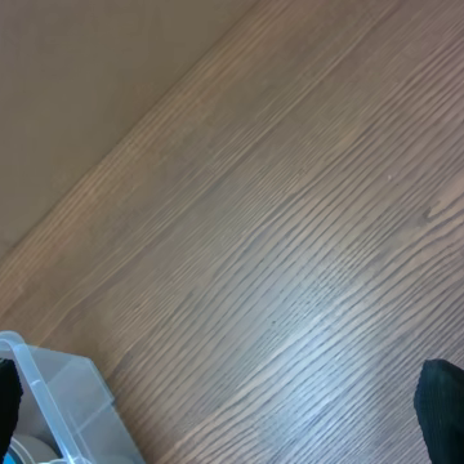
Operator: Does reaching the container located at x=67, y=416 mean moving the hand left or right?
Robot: It's left for the container located at x=67, y=416.
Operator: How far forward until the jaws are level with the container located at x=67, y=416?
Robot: About 0.205m.
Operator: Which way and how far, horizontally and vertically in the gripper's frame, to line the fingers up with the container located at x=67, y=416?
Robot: Shift 0.134m left and 0.245m down.
